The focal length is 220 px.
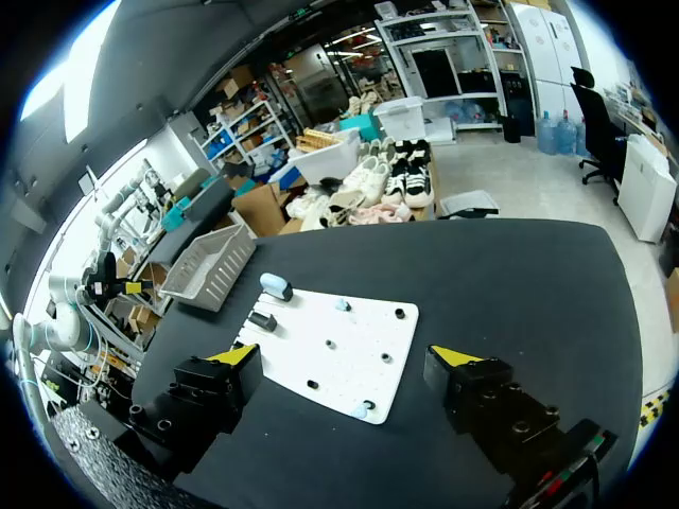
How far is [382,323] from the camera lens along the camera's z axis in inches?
11.19

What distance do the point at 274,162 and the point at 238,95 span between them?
1.495 meters

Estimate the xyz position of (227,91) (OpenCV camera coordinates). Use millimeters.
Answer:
(-1959, -2938, 2512)

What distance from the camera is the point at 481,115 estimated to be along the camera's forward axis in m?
1.933

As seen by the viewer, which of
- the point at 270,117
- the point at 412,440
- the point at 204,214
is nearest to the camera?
the point at 412,440

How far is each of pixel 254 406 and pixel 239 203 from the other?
5.586 feet

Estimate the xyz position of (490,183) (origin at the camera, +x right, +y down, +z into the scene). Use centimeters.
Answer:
(124.6, -70.3, 151.9)

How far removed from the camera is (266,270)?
490mm

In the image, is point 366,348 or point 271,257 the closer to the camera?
point 366,348

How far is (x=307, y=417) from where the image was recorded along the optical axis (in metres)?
0.240

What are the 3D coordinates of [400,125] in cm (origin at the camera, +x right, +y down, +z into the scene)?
(33.8, -84.8, 112.6)

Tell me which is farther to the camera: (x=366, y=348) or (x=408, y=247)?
(x=408, y=247)

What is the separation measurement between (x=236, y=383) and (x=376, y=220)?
683mm

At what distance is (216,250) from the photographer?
694 mm

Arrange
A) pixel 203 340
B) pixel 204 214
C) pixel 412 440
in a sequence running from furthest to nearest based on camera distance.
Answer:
pixel 204 214 > pixel 203 340 > pixel 412 440

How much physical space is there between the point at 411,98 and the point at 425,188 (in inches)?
37.37

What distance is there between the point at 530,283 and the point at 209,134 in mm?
5578

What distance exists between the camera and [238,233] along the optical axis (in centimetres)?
52.5

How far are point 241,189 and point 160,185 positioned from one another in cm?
200.1

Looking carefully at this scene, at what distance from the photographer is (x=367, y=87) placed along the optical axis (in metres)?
2.920

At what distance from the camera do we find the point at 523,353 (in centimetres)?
18.2

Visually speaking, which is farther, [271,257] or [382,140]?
[382,140]

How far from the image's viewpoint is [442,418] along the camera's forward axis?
7.15 inches
